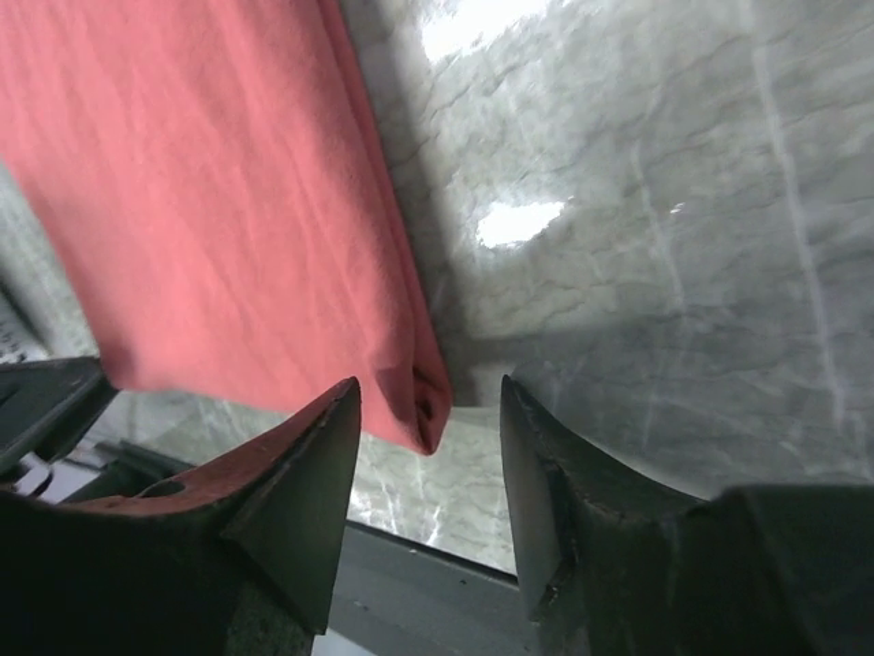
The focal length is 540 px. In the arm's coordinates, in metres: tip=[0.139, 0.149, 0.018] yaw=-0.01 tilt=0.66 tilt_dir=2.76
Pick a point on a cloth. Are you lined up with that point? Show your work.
Cloth: pixel (189, 144)
Going straight down, the gripper lands at: (428, 391)
Gap right in the picture ~ -0.089 m
Gap up in the picture ~ 0.052 m
Picture right, in the arm's axes = (cos(yaw), sin(yaw)) = (cos(-0.01), sin(-0.01)) = (1.000, -0.010)
Picture up, in the arm's axes = (-sin(yaw), cos(yaw)) = (0.010, 1.000)
Move = gap right * picture right + gap up * picture up = -0.089 * (1.000, -0.010) + 0.052 * (0.010, 1.000) = (-0.088, 0.053) m
Goal = tip + move = (0.139, 0.149) + (-0.088, 0.053) = (0.051, 0.202) m
Distance to move = sqrt((-0.088)**2 + 0.053**2) = 0.103 m
Lined up (within 0.02 m)? 0.103 >= 0.02, so no
